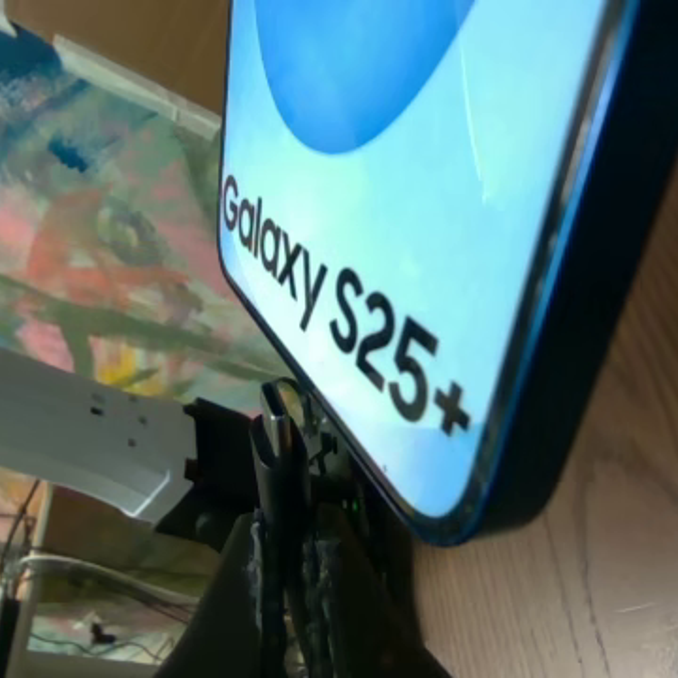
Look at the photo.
Prompt: The phone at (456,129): how do the jaws need to move on all three axes to get there?
Response: To get to the phone: 0.014m to the right, 0.066m up and 0.024m back.

